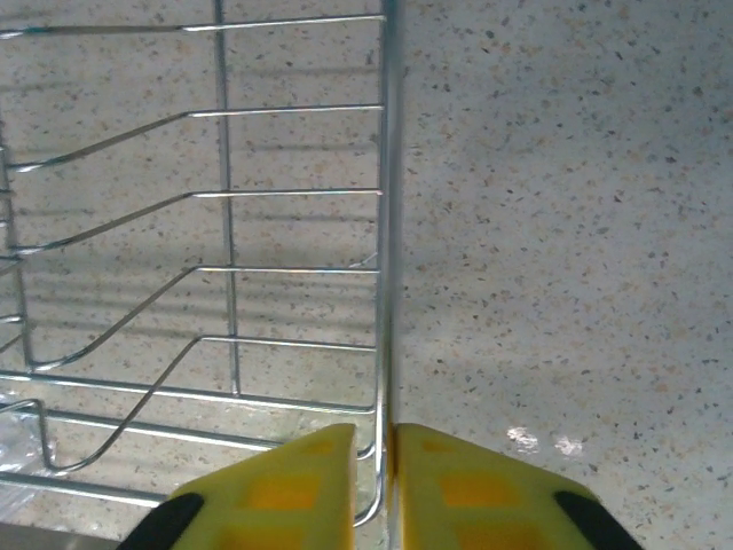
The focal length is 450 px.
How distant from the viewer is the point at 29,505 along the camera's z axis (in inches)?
10.57

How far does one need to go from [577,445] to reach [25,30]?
0.32 meters

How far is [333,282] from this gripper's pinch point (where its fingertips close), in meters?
0.12

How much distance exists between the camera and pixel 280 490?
0.07 metres

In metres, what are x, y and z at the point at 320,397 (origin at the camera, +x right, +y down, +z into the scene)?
(-0.023, 0.056, 0.214)

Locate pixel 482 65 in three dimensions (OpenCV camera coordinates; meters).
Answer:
(0.045, -0.083, 0.174)

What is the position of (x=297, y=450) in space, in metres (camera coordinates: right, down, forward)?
(-0.012, 0.030, 0.077)

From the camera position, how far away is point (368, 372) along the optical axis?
0.21m

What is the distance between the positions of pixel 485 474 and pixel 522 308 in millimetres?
127

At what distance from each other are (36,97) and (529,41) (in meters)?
0.23

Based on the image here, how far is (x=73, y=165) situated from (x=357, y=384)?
0.579 feet

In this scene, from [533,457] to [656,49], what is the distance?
0.555 ft

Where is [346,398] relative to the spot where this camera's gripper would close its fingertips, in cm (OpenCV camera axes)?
(-1.2, 2.1, 11.8)

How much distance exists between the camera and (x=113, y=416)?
243 millimetres

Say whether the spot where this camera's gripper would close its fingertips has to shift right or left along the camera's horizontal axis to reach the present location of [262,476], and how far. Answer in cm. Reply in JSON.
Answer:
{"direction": "left", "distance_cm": 1.8}

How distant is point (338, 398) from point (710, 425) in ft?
0.51

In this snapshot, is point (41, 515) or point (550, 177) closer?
point (550, 177)

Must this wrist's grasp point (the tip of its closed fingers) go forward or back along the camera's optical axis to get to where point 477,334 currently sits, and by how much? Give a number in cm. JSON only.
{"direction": "forward", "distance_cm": 10.0}

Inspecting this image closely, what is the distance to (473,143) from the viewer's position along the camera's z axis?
18.0cm

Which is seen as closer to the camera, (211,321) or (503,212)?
(503,212)

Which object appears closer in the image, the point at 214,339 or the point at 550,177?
the point at 550,177

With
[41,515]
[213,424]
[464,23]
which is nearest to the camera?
[464,23]

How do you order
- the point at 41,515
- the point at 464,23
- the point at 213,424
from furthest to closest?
the point at 41,515
the point at 213,424
the point at 464,23

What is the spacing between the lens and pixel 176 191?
0.692 feet

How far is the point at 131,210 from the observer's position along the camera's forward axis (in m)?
0.22

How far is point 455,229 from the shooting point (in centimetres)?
18.7

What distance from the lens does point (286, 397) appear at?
0.716 ft
